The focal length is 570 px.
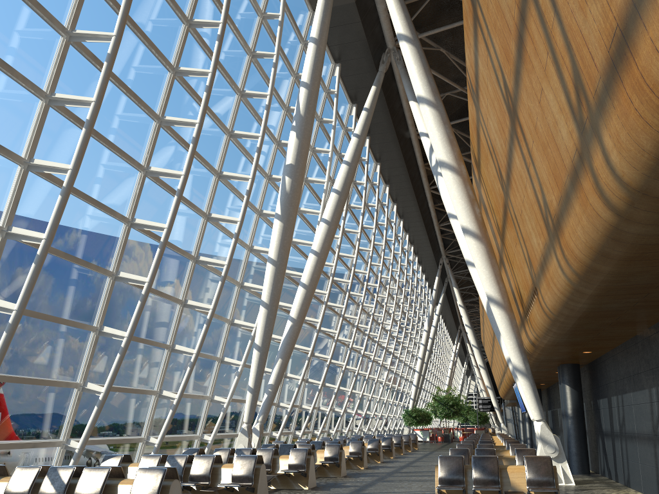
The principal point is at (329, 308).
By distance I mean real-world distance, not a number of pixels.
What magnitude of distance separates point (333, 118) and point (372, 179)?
8.66 m

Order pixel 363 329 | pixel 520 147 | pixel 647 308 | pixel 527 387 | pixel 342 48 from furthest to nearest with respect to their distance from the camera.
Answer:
pixel 363 329 > pixel 342 48 > pixel 527 387 > pixel 647 308 > pixel 520 147

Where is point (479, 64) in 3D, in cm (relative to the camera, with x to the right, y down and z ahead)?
(227, -369, 856)

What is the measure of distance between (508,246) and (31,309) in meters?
9.07

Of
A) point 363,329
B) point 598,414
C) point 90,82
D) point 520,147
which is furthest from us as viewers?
point 363,329

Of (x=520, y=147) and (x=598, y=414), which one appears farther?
(x=598, y=414)

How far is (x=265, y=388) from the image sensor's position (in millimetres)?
19945

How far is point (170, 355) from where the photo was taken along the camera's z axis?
13.8m

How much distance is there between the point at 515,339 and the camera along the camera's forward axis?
43.3 feet

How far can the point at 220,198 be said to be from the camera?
14651mm

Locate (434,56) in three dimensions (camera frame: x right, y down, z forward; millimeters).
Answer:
(4499, -10860, 24411)

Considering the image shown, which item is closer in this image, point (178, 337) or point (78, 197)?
point (78, 197)

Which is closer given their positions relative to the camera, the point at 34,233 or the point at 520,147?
the point at 520,147

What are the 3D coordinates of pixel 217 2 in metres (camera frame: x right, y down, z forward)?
(-2.52, -6.91, 12.81)

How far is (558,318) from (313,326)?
1455 centimetres

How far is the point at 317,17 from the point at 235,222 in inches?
221

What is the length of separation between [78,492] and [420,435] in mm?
39831

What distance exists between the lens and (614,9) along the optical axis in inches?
141

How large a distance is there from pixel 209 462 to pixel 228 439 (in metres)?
7.91

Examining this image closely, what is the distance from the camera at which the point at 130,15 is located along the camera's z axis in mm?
10434

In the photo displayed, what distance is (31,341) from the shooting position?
9647 millimetres

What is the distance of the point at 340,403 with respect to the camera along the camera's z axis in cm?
3028

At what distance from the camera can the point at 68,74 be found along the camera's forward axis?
9.35 meters
